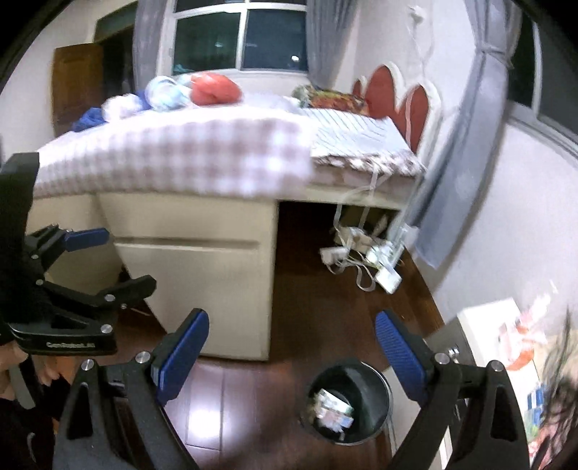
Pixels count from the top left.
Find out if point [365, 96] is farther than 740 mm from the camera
Yes.
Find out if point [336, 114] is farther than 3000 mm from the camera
No.
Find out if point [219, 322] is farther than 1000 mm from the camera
No.
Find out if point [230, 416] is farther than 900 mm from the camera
No.
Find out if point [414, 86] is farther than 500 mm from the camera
Yes.
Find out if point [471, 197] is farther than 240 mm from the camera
Yes.
